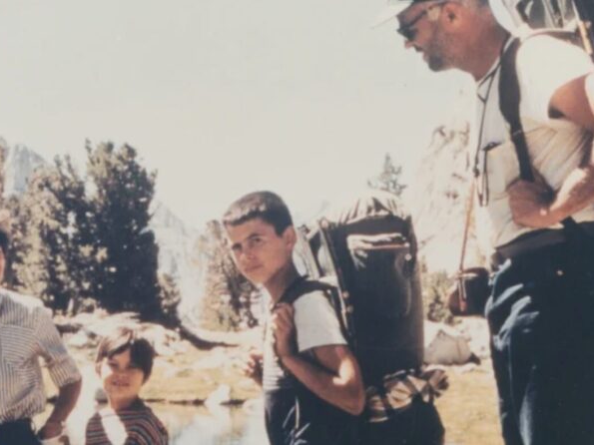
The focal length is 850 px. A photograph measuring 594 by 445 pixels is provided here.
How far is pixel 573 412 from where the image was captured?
231 cm

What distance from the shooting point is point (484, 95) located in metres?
2.42

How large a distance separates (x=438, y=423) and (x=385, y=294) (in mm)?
545

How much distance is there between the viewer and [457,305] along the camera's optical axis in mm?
2750

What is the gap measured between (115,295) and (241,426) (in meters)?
17.4

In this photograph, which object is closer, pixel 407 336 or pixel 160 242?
pixel 407 336

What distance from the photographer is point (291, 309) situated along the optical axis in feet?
9.02

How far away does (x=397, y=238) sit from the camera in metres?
2.73

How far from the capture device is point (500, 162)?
92.6 inches

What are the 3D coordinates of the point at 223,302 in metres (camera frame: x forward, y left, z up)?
(29.98, 2.62, -2.85)

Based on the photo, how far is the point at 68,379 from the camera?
3608 millimetres

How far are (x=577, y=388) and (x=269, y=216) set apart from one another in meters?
1.22

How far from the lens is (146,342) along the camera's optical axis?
11.8 ft

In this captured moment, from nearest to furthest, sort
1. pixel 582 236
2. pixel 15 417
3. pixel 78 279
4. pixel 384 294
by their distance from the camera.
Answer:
pixel 582 236, pixel 384 294, pixel 15 417, pixel 78 279

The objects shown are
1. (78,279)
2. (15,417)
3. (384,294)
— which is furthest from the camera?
(78,279)

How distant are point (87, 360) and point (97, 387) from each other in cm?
1541

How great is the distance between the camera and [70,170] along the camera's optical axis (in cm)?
3182

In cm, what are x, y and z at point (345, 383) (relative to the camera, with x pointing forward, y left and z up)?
(264, -15, -50)

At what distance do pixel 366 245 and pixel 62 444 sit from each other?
1766mm

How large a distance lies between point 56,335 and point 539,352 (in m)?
2.17

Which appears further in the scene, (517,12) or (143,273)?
(143,273)

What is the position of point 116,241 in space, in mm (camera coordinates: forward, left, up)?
(30489, 6540, -705)

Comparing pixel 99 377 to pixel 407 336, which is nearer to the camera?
pixel 407 336
